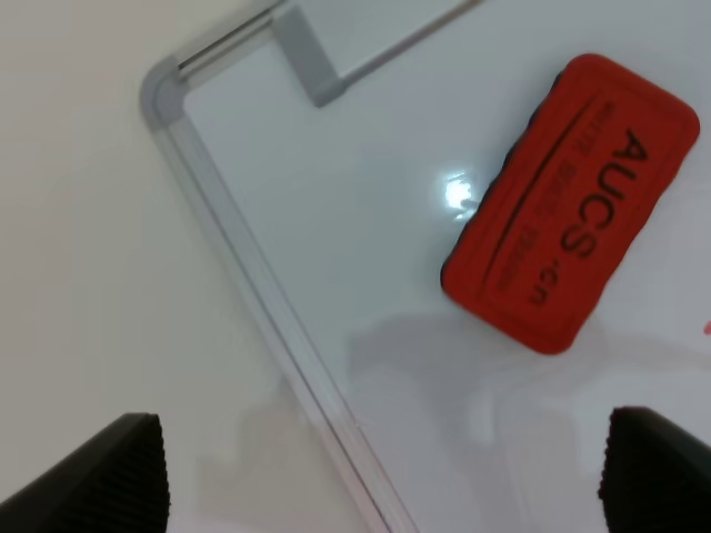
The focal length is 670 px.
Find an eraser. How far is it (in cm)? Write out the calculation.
Position in the image: (573, 199)
Opposite edges: (494, 325), (645, 79)
Span in pixels = sqrt((645 - 494)**2 + (325 - 79)**2) = 289 px
Real span ~ 10.2 cm
Distance from the camera = focal length * real span / span in pixels = 670 * 10.2 / 289 = 23.6 cm
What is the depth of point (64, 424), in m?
0.282
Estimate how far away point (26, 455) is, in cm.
28.4
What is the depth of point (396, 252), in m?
0.266
